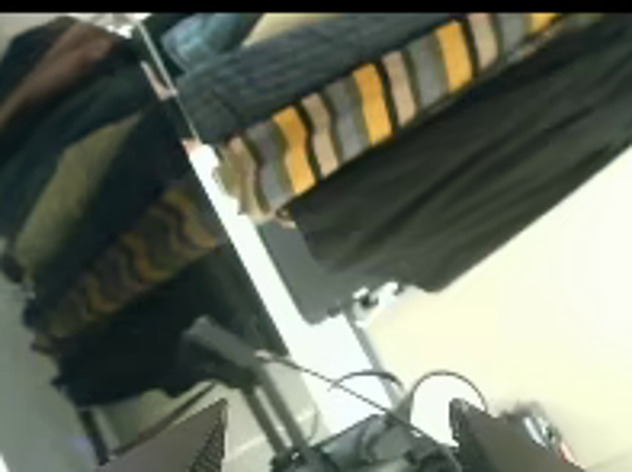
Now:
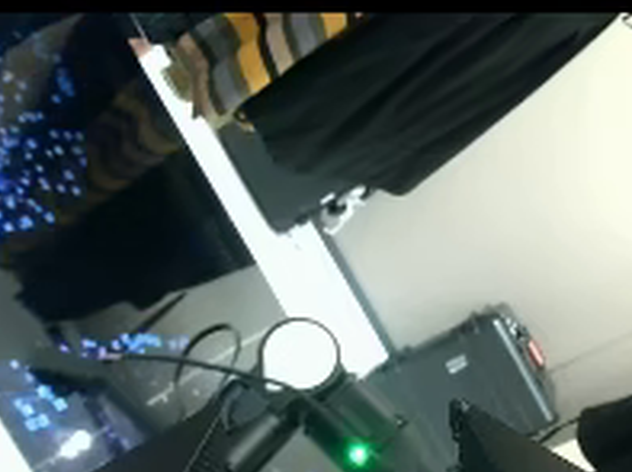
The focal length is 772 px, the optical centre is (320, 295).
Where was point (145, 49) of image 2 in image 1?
[197, 149]
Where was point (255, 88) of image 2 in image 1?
[299, 188]
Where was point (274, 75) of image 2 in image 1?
[318, 177]
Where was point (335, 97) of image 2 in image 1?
[375, 199]
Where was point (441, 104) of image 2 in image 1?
[477, 207]
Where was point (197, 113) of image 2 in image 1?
[241, 210]
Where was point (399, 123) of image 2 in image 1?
[436, 225]
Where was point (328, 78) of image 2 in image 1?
[370, 181]
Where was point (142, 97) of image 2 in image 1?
[191, 194]
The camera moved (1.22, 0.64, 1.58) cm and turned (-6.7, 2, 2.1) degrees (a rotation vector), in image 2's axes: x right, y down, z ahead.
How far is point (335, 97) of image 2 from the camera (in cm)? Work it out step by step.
Match in image 1: (375, 199)
Lens distortion: small
Corrected for the turn = (375, 199) rotated by (6.7, -2, -2.1) degrees = (344, 104)
Parallax in x = 344 - 335 = 9 px, too small to triangulate
Depth by eye: about 99.9 cm
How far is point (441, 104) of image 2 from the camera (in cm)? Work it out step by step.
Match in image 1: (477, 207)
Lens distortion: small
Corrected for the turn = (477, 207) rotated by (6.7, -2, -2.1) degrees = (447, 109)
Parallax in x = 447 - 441 = 6 px, too small to triangulate
Depth by eye: about 114.1 cm
